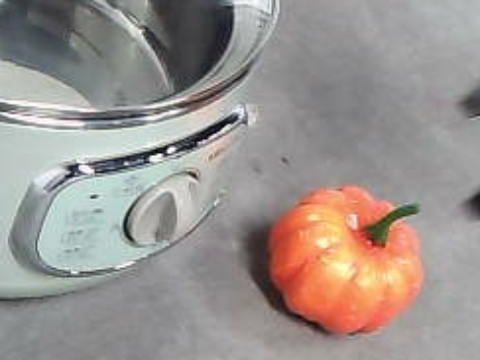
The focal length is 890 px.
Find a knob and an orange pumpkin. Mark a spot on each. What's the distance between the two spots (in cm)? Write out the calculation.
Knob: at (162, 213), depth ≈ 40.9 cm
Orange pumpkin: at (347, 266), depth ≈ 46.2 cm
Gap in the image plane ≈ 9.8 cm
Depth gap = 46.2 − 40.9 = 5.3 cm
Straight-line distance = √(gap in the image plane² + depth gap²) = √(9.8² + 5.3²) = 11.1 cm
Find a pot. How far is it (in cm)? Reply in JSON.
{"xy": [0, 10], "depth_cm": 49.8}
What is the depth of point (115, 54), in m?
0.495
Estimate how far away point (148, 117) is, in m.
0.359
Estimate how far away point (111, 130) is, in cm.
35.4
